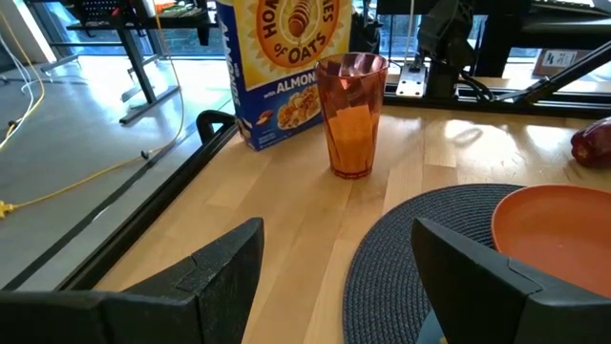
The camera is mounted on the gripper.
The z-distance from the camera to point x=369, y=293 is 29.9 centimeters.
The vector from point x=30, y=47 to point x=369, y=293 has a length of 498.9 centimeters.
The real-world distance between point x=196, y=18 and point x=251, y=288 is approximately 223.4 centimeters.
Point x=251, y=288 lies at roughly 9.2 centimeters from the camera.
